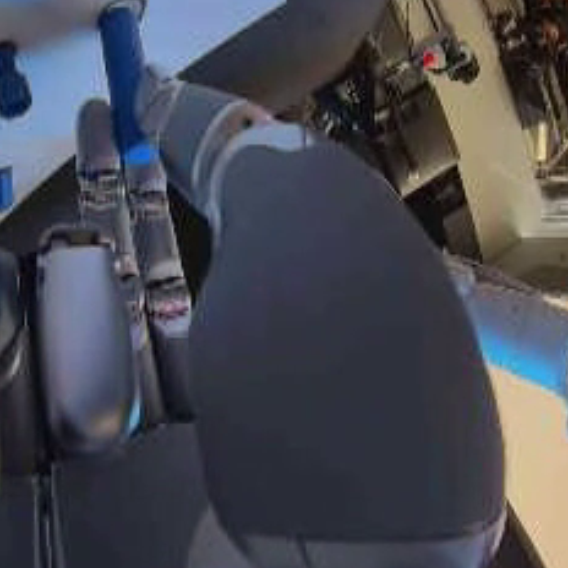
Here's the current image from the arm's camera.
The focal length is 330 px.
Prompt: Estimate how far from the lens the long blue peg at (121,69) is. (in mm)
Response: Roughly 106 millimetres.

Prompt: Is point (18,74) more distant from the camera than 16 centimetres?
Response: Nope.

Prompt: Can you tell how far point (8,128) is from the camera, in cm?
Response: Roughly 12 centimetres.

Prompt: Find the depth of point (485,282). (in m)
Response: Roughly 0.48 metres.

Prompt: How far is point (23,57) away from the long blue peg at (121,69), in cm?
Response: Roughly 4 centimetres.

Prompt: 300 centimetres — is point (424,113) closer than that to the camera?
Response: Yep.

